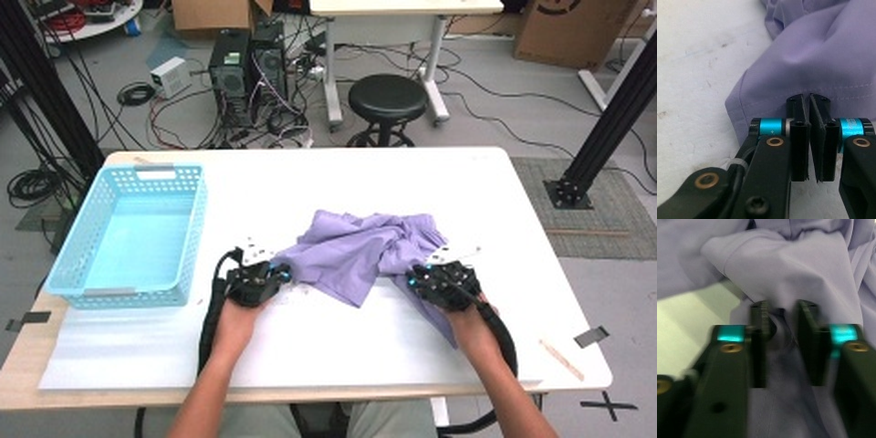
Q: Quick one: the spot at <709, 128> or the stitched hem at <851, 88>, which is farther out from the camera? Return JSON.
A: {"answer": "spot at <709, 128>"}
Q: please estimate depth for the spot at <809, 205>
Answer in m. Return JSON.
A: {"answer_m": 0.10}
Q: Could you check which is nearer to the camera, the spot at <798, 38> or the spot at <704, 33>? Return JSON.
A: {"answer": "spot at <798, 38>"}
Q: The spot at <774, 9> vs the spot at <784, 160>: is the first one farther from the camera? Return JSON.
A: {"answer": true}
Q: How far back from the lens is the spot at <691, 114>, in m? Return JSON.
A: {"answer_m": 0.13}
